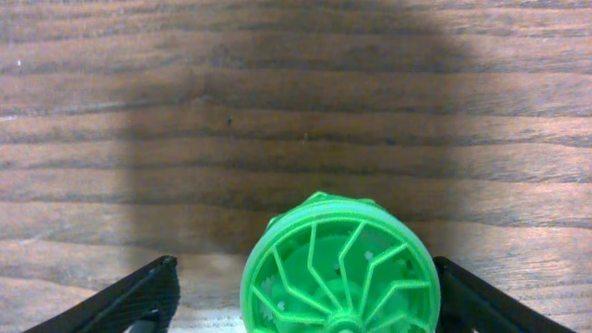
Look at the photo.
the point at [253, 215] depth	3.9 inches.
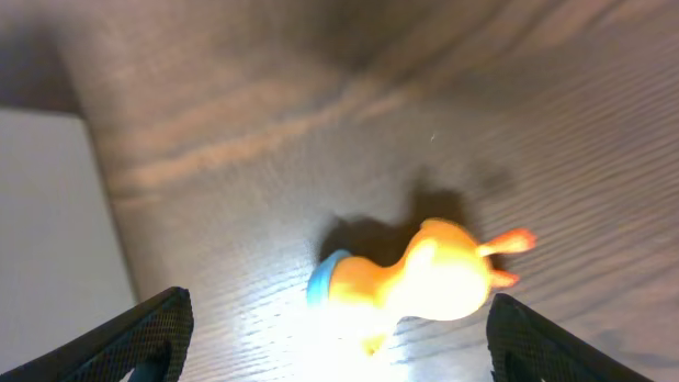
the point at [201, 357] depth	9.8 inches.
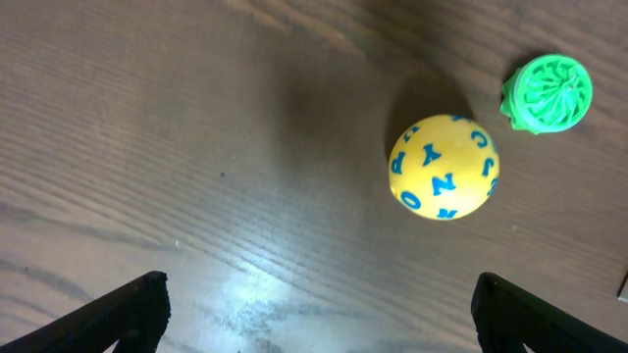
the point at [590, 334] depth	2.4 inches.
